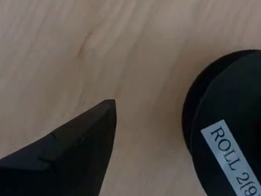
[request] How far must I translate sideways so my jaws align with the black labelled spool seen at (241, 100)?
[reply] 1.7cm right, more or less.
[request] In the gripper's frame of reference, is the black labelled spool seen at (241, 100) up or down from the jaws' axis, and how much?
[reply] I'd say 1.4cm up.
